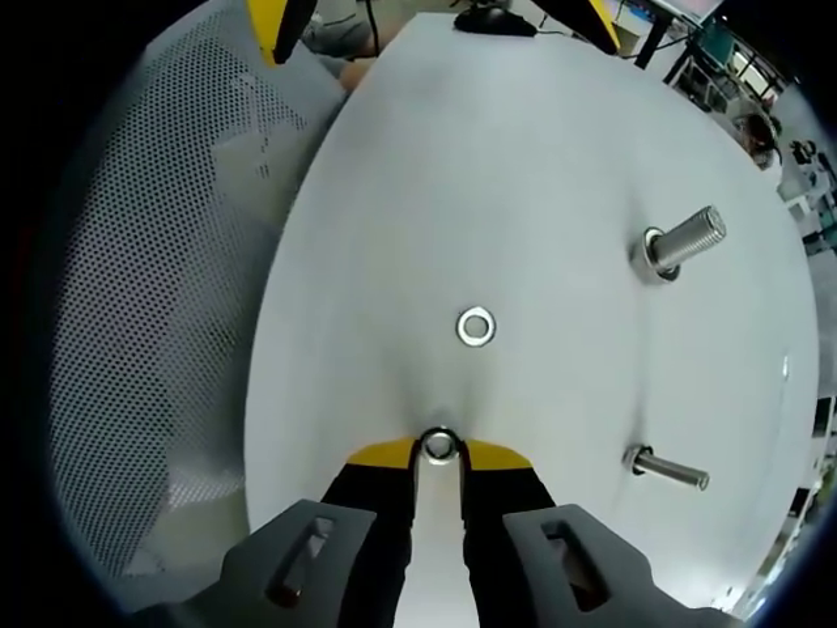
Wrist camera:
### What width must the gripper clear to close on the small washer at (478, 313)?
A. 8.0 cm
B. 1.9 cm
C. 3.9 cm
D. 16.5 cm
B

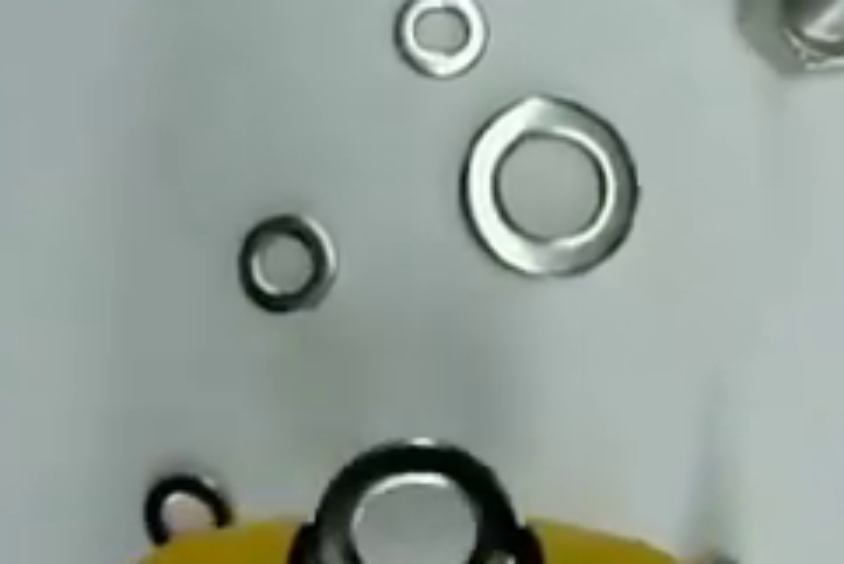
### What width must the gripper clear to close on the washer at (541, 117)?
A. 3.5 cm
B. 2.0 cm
A

